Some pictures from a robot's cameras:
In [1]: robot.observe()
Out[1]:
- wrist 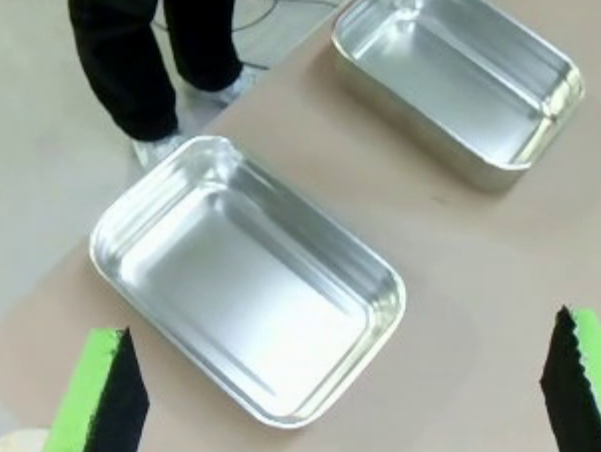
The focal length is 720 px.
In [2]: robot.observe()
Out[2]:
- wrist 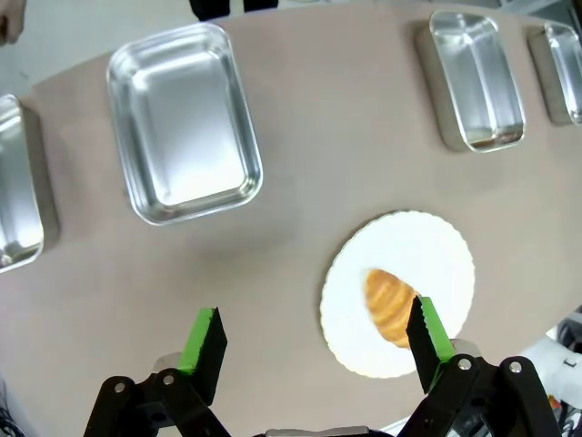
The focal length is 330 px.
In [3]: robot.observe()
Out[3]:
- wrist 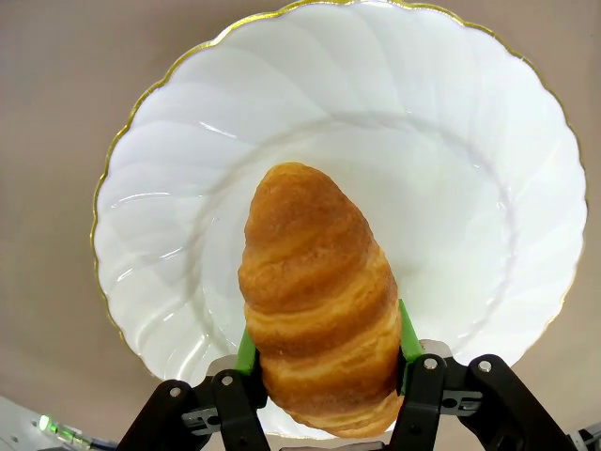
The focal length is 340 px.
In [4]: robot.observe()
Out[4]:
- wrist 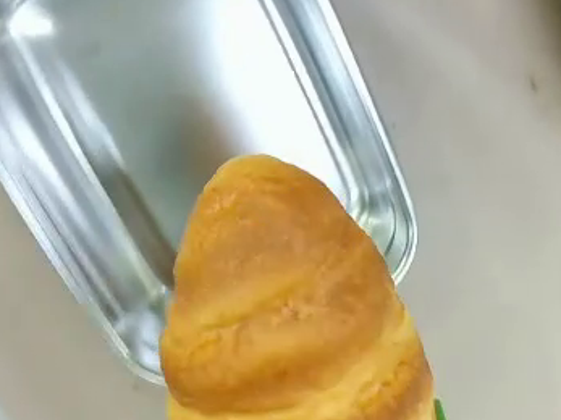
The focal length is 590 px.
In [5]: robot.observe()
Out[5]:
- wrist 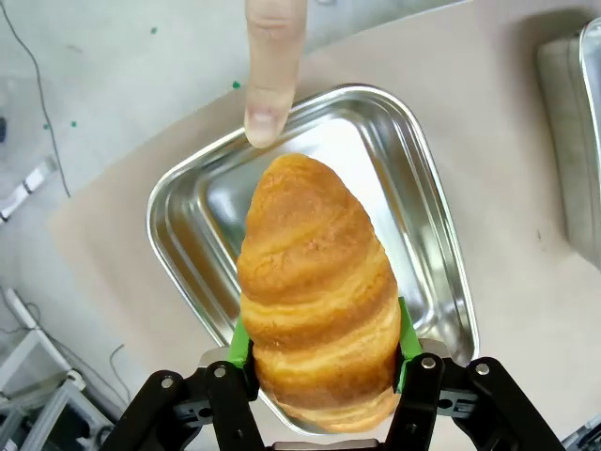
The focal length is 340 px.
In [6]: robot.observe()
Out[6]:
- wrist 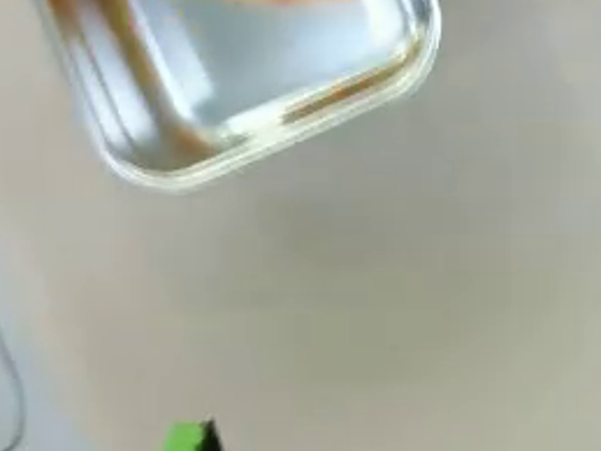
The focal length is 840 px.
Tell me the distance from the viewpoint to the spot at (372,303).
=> about 345 millimetres
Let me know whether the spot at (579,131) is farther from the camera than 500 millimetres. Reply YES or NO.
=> NO
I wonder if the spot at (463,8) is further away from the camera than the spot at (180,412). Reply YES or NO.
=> NO
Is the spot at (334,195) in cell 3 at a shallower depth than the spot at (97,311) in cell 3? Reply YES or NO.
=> YES
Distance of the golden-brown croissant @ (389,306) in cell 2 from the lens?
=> about 371 millimetres
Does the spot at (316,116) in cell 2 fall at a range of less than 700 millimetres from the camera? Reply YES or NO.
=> YES
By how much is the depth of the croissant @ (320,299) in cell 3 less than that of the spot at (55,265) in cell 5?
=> 1056 millimetres
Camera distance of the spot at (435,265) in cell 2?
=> about 402 millimetres
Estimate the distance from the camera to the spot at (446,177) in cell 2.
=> about 401 millimetres
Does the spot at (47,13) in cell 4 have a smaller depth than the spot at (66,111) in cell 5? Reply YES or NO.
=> YES
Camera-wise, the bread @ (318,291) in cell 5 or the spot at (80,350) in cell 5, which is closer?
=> the bread @ (318,291) in cell 5
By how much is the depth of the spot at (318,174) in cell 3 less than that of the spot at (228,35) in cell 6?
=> 226 millimetres
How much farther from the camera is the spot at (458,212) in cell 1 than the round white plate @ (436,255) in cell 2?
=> 143 millimetres
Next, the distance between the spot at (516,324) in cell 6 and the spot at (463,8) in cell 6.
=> about 129 millimetres
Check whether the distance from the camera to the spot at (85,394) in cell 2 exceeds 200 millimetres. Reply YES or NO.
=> YES
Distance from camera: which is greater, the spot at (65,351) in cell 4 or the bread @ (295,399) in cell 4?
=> the spot at (65,351) in cell 4
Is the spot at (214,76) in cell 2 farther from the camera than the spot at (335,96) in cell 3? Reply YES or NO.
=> YES
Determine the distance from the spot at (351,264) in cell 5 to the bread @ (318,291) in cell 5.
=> about 13 millimetres
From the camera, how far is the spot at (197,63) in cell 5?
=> about 966 millimetres
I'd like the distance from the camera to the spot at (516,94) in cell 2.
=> about 352 millimetres
